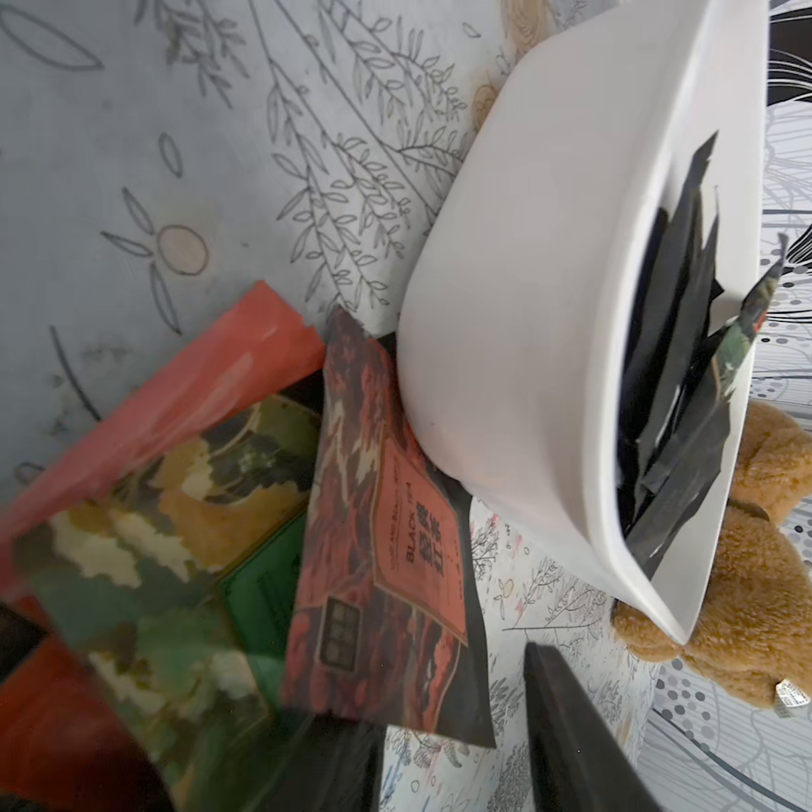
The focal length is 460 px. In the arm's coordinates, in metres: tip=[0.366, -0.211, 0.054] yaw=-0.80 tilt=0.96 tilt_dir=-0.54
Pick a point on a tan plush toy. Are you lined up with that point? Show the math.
Tan plush toy: at (777, 562)
Going straight down, the gripper lands at: (416, 648)
Gap right in the picture ≈ 0.337 m
Gap up in the picture ≈ -0.125 m (measured parallel to the ground, though from here the point appears above the landing spot)
Picture right, in the arm's axes = (cos(yaw), sin(yaw)) = (cos(-0.80), sin(-0.80)) = (0.697, -0.717)
Picture up, in the arm's axes = (-sin(yaw), cos(yaw)) = (0.717, 0.697)
Move = gap right * picture right + gap up * picture up = 0.337 * (0.697, -0.717) + (-0.125) * (0.717, 0.697) = (0.145, -0.329) m
New position = tip + move = (0.366, -0.211) + (0.145, -0.329) = (0.511, -0.540) m
Distance to move = sqrt(0.145^2 + (-0.329)^2) = 0.360 m
Lined up (within 0.02 m)? 0.360 >= 0.02, so no
